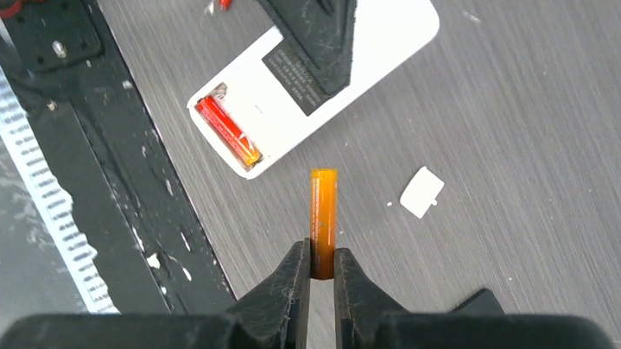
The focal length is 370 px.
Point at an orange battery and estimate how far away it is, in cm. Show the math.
Position in the image: (323, 226)
Opposite edges: (322, 279), (324, 169)
Size in the image = sqrt((324 - 322)^2 + (279 - 169)^2) = 110 px
True size ≈ 4.0 cm
Depth = focal length * true size / size in the image = 370 * 4.0 / 110 = 13.5 cm
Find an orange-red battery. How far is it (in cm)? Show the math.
Position in the image: (242, 147)
Opposite edges: (201, 99), (256, 163)
Size in the image = sqrt((256 - 201)^2 + (163 - 99)^2) = 84 px
True size ≈ 4.4 cm
Depth = focal length * true size / size in the image = 370 * 4.4 / 84 = 19.4 cm
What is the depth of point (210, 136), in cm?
20.5
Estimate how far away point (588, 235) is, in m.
0.459
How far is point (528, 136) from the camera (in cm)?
44.5
